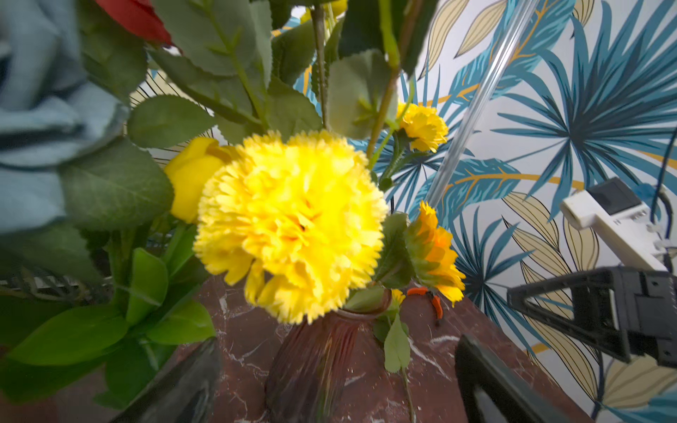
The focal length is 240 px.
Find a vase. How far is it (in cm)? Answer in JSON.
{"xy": [315, 366], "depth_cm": 25.3}
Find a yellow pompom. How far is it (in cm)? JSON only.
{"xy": [293, 226], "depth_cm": 7.8}
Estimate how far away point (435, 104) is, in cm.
68.7
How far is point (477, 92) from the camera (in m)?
0.72
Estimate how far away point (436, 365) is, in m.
0.46
